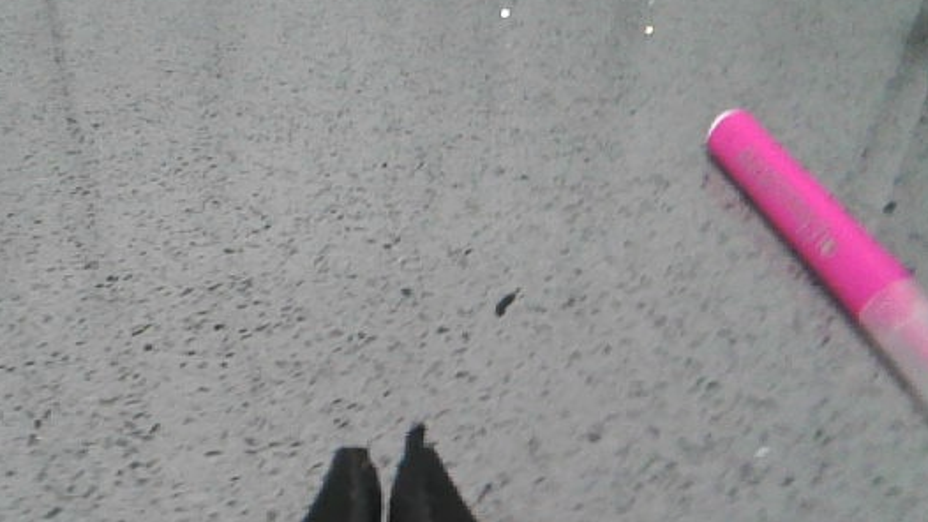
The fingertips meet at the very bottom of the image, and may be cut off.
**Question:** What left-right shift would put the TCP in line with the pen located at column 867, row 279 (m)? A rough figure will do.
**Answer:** Right 0.12 m

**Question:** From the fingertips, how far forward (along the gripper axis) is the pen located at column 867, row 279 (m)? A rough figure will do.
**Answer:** 0.10 m

